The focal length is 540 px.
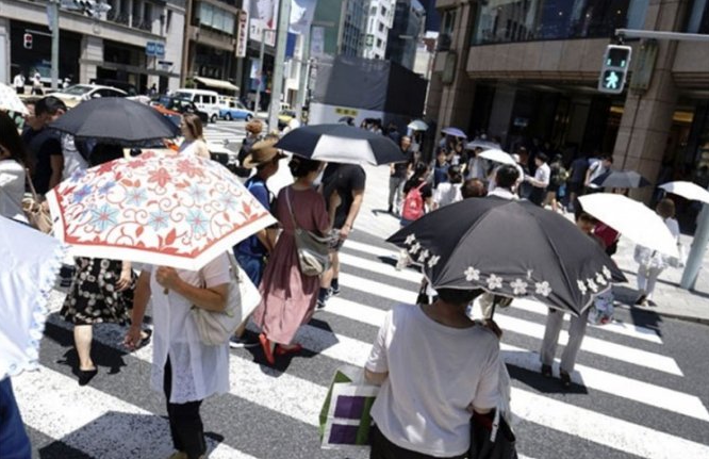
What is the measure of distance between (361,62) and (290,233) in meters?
28.6

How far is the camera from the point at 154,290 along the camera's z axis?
298 centimetres

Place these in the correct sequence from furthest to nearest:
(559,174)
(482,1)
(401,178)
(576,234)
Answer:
(482,1), (559,174), (401,178), (576,234)

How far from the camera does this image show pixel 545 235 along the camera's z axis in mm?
2215

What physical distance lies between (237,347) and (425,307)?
3.26 metres

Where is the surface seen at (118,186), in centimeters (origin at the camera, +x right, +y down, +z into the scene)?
(-106, -19, 242)

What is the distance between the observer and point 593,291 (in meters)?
2.18

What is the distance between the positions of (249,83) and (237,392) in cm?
6558

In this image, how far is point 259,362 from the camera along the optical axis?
16.3 feet

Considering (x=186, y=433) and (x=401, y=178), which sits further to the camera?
(x=401, y=178)

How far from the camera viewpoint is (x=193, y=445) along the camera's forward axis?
309 cm

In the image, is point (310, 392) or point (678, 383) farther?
point (678, 383)

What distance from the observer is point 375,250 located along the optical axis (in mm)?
9813

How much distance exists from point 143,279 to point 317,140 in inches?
96.2

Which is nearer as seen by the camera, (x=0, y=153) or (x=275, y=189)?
(x=0, y=153)

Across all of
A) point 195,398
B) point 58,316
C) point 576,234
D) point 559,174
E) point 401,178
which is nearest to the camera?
point 576,234

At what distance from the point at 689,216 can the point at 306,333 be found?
17.8 metres

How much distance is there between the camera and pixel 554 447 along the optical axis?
4.20m

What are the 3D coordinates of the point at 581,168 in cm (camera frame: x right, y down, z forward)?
(725, -194, 1714)

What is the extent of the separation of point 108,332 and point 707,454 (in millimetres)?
5369

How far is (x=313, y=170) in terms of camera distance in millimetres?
4711

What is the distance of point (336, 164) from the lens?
21.2 feet

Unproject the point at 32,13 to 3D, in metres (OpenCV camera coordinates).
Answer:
(-21.18, -14.21, 35.34)
